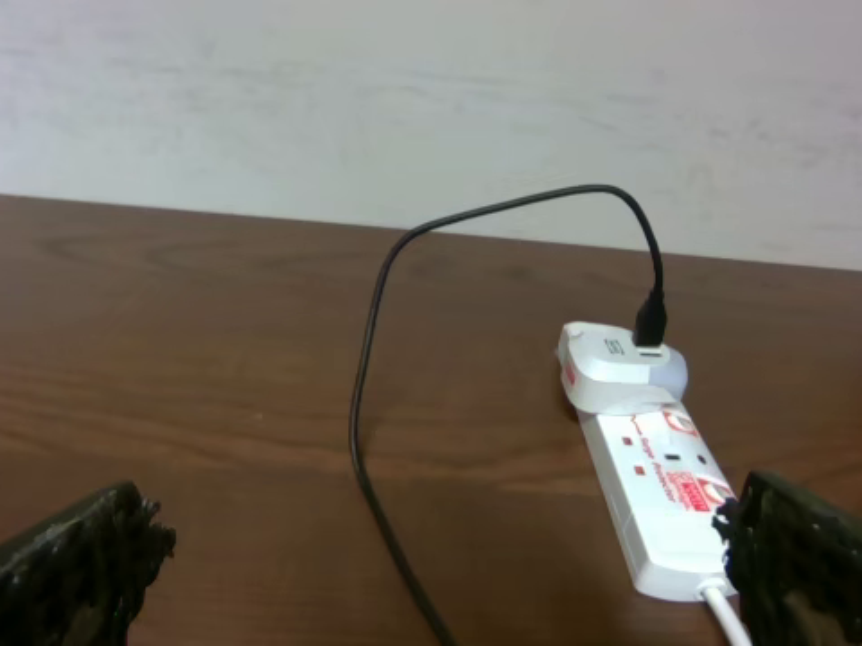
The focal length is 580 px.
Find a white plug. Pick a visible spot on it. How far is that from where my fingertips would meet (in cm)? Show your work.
Where the fingertips would meet: pixel (428, 534), depth ≈ 9.5 cm
White plug: pixel (663, 483), depth ≈ 30.2 cm
Forward = object depth − fingertip depth = 30.2 − 9.5 = 20.7 cm
Right of the fingertips ≈ 12.2 cm
Down from the fingertips ≈ 5.0 cm
Distance = √(forward² + right² + down²) = √(20.7² + 12.2² + 5.0²) = 24.5 cm
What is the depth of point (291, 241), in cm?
57.1
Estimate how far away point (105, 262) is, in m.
0.505
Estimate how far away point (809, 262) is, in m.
0.648
